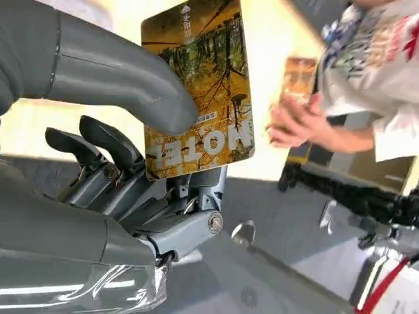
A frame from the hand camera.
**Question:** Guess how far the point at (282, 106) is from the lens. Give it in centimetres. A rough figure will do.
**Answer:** About 54 centimetres from the camera.

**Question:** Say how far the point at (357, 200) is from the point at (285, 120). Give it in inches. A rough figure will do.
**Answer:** Straight line: 64 inches.

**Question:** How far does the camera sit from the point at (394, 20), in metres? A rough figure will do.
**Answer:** It's roughly 0.77 metres from the lens.

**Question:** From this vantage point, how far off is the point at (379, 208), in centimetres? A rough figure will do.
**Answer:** Roughly 181 centimetres.

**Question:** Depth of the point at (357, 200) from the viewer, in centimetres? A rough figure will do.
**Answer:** I'd estimate 189 centimetres.

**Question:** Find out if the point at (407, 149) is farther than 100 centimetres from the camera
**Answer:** No

